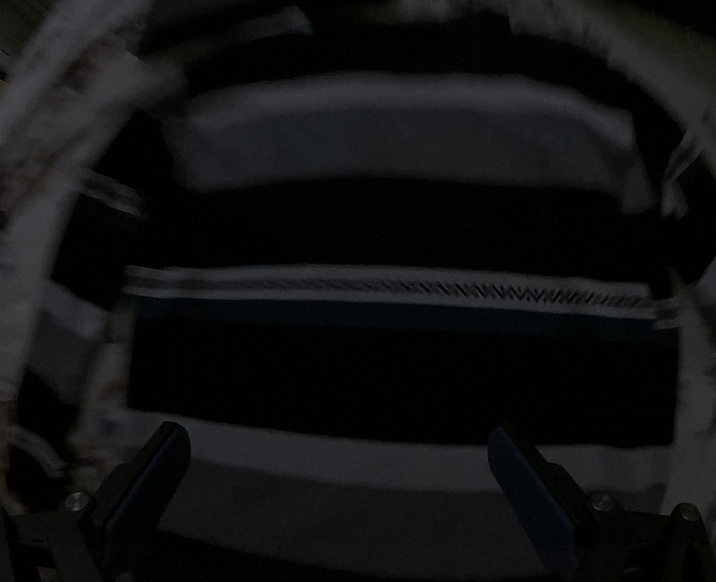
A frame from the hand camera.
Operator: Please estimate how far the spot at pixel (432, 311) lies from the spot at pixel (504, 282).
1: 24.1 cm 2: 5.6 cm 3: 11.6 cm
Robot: 2
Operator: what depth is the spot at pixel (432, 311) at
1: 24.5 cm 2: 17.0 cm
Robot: 1
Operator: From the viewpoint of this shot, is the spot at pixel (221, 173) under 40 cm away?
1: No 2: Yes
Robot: 2
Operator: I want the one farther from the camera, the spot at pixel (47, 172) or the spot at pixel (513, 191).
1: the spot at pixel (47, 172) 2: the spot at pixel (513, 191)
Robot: 1
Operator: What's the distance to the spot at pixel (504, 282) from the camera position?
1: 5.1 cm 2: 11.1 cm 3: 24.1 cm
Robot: 3
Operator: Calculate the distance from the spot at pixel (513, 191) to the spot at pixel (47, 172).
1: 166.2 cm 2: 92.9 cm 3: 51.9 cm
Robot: 3
